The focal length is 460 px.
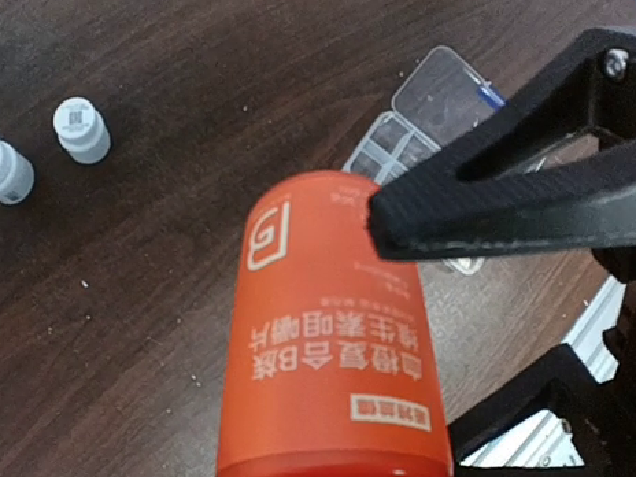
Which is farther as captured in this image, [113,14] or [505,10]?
[505,10]

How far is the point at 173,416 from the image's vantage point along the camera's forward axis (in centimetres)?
27.8

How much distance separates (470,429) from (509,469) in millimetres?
19

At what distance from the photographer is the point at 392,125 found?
0.333 m

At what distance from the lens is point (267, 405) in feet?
0.267

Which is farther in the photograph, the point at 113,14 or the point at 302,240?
the point at 113,14

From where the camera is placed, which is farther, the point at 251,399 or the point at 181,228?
the point at 181,228

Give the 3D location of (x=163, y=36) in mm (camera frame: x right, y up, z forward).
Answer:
(-112, 148, 303)

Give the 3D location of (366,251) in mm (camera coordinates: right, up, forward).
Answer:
(11, -3, 108)

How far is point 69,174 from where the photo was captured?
27.6 centimetres

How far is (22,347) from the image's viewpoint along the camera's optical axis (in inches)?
10.04

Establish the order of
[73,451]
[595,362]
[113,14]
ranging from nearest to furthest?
[73,451] → [113,14] → [595,362]

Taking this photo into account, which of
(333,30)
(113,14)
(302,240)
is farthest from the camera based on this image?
(333,30)

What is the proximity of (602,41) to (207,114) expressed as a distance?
0.266 metres

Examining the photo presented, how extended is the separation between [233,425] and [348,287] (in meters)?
0.038

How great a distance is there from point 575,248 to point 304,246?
62 mm

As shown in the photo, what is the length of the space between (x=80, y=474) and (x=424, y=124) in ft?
1.161

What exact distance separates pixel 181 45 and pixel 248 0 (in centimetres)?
6.5

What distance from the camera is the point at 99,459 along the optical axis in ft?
0.854

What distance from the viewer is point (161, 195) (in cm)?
29.2

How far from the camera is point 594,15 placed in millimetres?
447

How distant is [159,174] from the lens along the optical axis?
0.293m

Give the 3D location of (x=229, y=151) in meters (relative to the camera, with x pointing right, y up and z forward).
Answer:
(-0.060, 0.060, 0.308)
